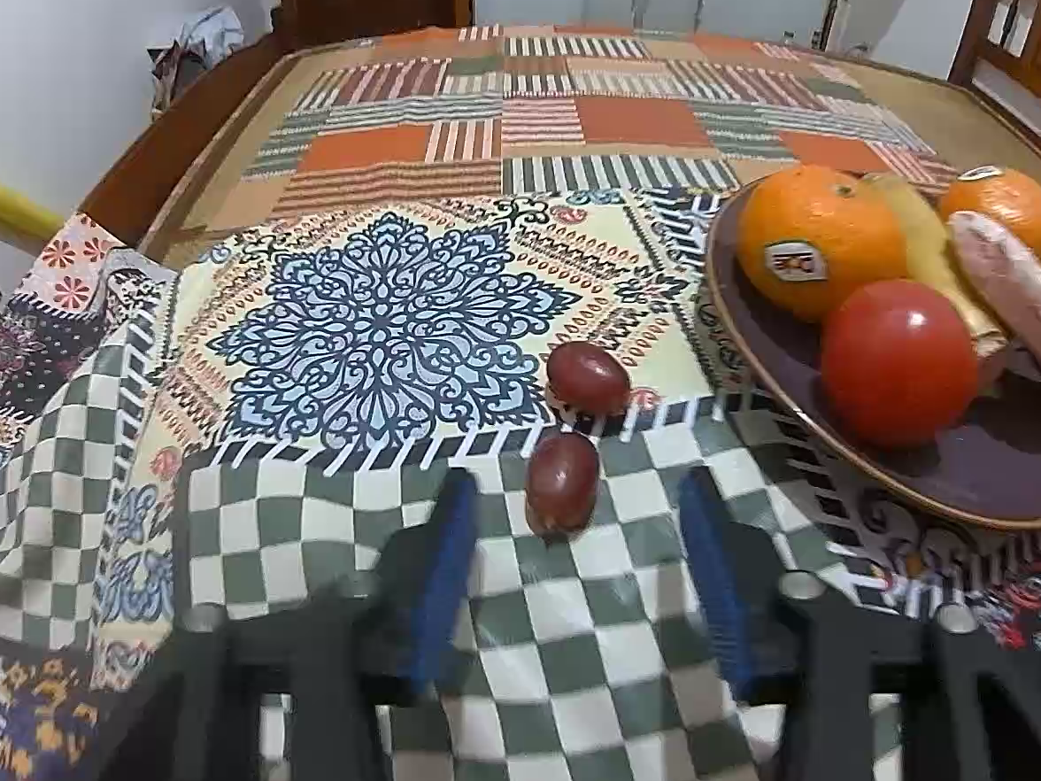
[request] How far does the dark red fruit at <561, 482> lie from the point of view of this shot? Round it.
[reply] Approximately 14cm.
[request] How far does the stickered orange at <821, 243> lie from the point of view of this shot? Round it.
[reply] Approximately 16cm.
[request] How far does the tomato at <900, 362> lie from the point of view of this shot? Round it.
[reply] Approximately 13cm.
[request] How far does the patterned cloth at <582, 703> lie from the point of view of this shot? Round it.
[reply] Approximately 11cm.
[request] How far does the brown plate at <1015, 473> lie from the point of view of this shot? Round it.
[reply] Approximately 14cm.
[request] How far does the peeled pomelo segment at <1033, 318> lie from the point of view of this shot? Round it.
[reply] Approximately 13cm.
